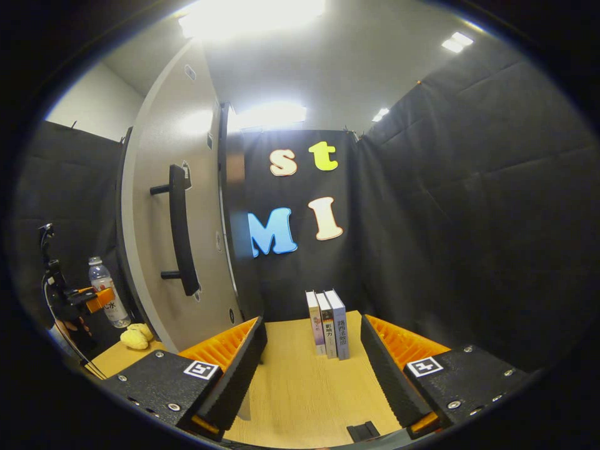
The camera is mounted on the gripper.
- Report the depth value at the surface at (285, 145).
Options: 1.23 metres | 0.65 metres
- 1.23 metres
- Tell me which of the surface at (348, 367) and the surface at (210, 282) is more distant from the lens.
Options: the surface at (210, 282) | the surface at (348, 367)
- the surface at (348, 367)
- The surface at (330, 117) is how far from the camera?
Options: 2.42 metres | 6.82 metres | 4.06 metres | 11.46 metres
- 2.42 metres
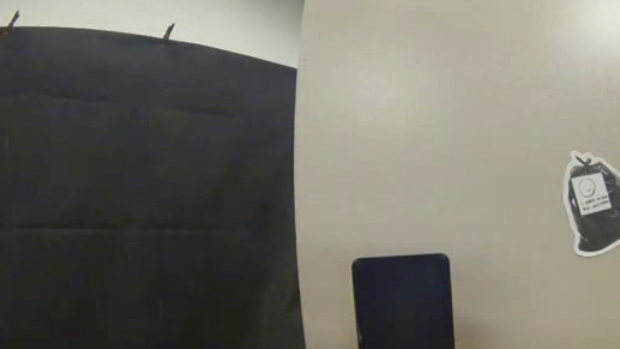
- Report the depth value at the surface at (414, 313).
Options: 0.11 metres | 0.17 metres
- 0.11 metres
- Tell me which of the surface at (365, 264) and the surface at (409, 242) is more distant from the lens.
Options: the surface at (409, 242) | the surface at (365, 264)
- the surface at (409, 242)
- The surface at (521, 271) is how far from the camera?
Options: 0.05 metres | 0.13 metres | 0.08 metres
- 0.13 metres
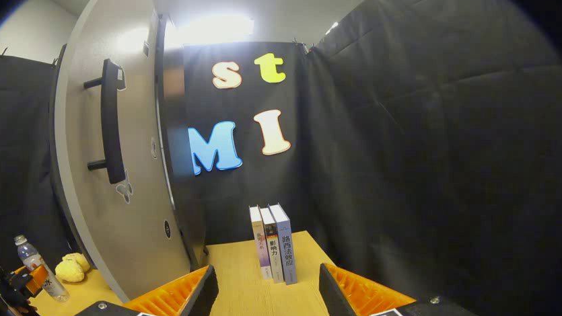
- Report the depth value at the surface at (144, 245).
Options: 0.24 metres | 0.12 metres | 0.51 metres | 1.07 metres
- 0.24 metres
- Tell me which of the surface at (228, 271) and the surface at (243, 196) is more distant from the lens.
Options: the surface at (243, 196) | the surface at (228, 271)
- the surface at (243, 196)
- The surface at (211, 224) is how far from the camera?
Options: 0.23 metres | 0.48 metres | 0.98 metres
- 0.98 metres
